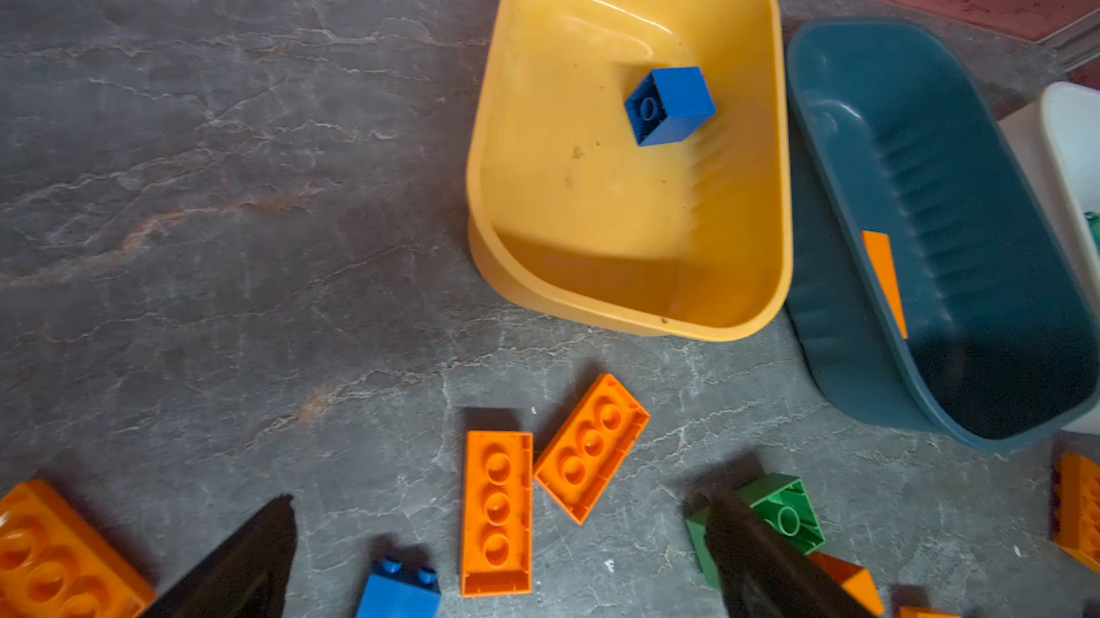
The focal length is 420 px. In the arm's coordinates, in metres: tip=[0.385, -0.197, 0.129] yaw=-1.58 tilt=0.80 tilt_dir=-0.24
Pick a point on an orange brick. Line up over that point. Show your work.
Orange brick: pixel (496, 536)
Where the gripper would land: (440, 469)
Offset right in the picture ≈ 0.024 m
Offset up in the picture ≈ -0.026 m
Picture right, in the arm's axes = (cos(yaw), sin(yaw)) = (cos(-1.58), sin(-1.58)) = (-0.009, -1.000)
Picture up, in the arm's axes = (-sin(yaw), cos(yaw)) = (1.000, -0.009)
Move = offset right * picture right + offset up * picture up = 0.024 * (-0.009, -1.000) + (-0.026) * (1.000, -0.009) = (-0.026, -0.024) m
Target = tip + move = (0.385, -0.197) + (-0.026, -0.024) = (0.359, -0.221) m
Distance to move = sqrt((-0.026)^2 + (-0.024)^2) = 0.035 m
Lined up to begin with (within 0.02 m)? 0.035 >= 0.02, so no
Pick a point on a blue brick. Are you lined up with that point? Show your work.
Blue brick: pixel (401, 595)
Where the gripper would land: (440, 469)
Offset right in the picture ≈ -0.017 m
Offset up in the picture ≈ -0.044 m
Picture right, in the arm's axes = (cos(yaw), sin(yaw)) = (cos(-1.58), sin(-1.58)) = (-0.009, -1.000)
Picture up, in the arm's axes = (-sin(yaw), cos(yaw)) = (1.000, -0.009)
Move = offset right * picture right + offset up * picture up = -0.017 * (-0.009, -1.000) + (-0.044) * (1.000, -0.009) = (-0.044, 0.017) m
Target = tip + move = (0.385, -0.197) + (-0.044, 0.017) = (0.341, -0.180) m
Distance to move = sqrt((-0.044)^2 + 0.017^2) = 0.047 m
Lined up (within 0.02 m)? 0.047 >= 0.02, so no
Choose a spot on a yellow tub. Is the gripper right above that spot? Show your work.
Yellow tub: pixel (624, 238)
Where the gripper would land: (440, 469)
Offset right in the picture ≈ 0.107 m
Offset up in the picture ≈ 0.122 m
Picture right, in the arm's axes = (cos(yaw), sin(yaw)) = (cos(-1.58), sin(-1.58)) = (-0.009, -1.000)
Picture up, in the arm's axes = (-sin(yaw), cos(yaw)) = (1.000, -0.009)
Move = offset right * picture right + offset up * picture up = 0.107 * (-0.009, -1.000) + 0.122 * (1.000, -0.009) = (0.121, -0.108) m
Target = tip + move = (0.385, -0.197) + (0.121, -0.108) = (0.506, -0.305) m
Distance to move = sqrt(0.121^2 + (-0.108)^2) = 0.162 m
Lined up (within 0.02 m)? 0.162 >= 0.02, so no
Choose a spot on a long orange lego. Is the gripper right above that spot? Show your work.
Long orange lego: pixel (578, 463)
Where the gripper would land: (440, 469)
Offset right in the picture ≈ 0.068 m
Offset up in the picture ≈ 0.002 m
Picture right, in the arm's axes = (cos(yaw), sin(yaw)) = (cos(-1.58), sin(-1.58)) = (-0.009, -1.000)
Picture up, in the arm's axes = (-sin(yaw), cos(yaw)) = (1.000, -0.009)
Move = offset right * picture right + offset up * picture up = 0.068 * (-0.009, -1.000) + 0.002 * (1.000, -0.009) = (0.001, -0.068) m
Target = tip + move = (0.385, -0.197) + (0.001, -0.068) = (0.386, -0.265) m
Distance to move = sqrt(0.001^2 + (-0.068)^2) = 0.068 m
Lined up (within 0.02 m)? 0.068 >= 0.02, so no
